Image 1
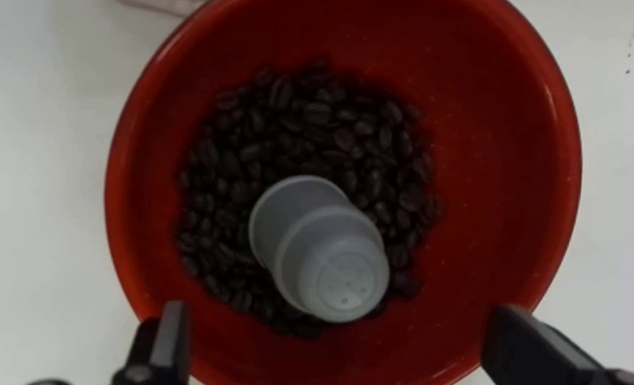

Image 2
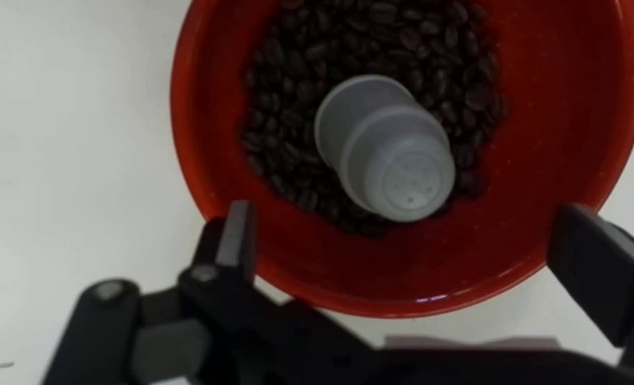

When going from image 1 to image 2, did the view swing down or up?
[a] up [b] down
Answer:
[b]
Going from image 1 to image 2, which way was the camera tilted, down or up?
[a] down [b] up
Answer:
[a]
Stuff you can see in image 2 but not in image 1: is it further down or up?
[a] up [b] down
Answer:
[b]
